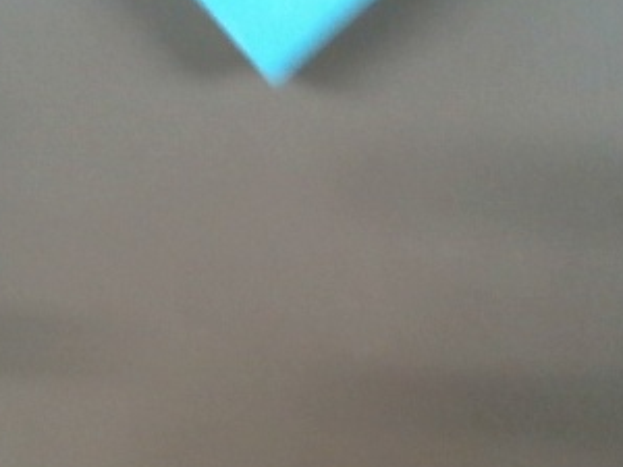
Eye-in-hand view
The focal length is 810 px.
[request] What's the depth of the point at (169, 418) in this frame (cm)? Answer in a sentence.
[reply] The distance between the lens and the point at (169, 418) is 36.8 cm.
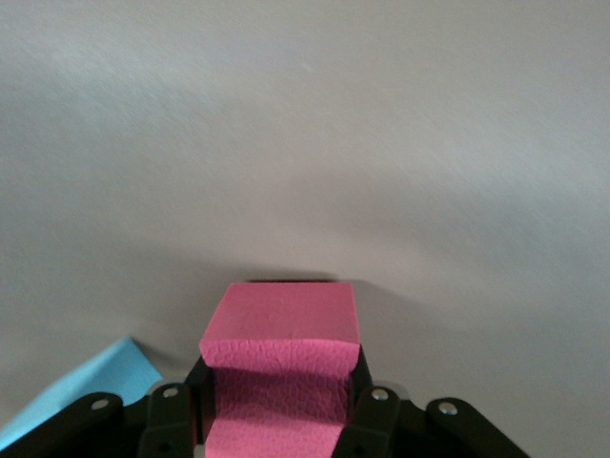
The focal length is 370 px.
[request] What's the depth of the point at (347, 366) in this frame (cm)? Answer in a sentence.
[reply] The distance between the lens and the point at (347, 366) is 12.8 cm.
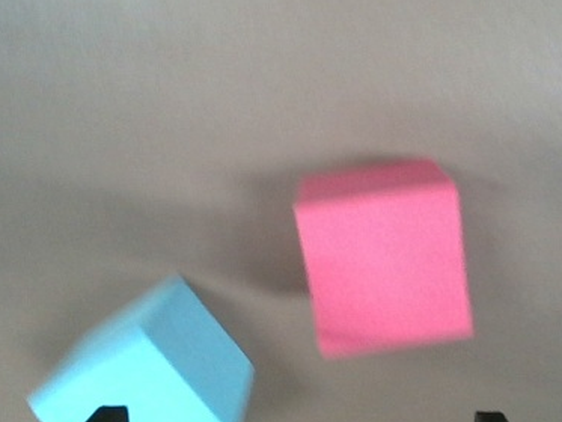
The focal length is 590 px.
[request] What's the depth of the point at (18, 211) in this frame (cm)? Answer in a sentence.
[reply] The distance between the lens and the point at (18, 211) is 28.8 cm.
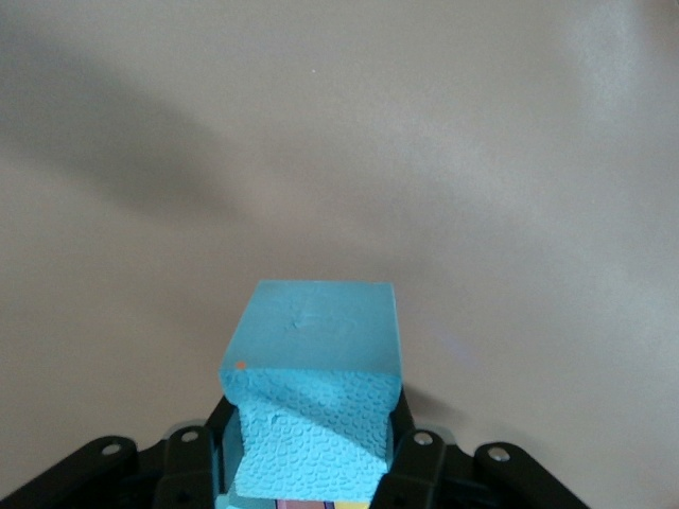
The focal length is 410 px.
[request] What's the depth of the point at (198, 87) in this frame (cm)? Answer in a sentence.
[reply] The distance between the lens and the point at (198, 87) is 28.9 cm.
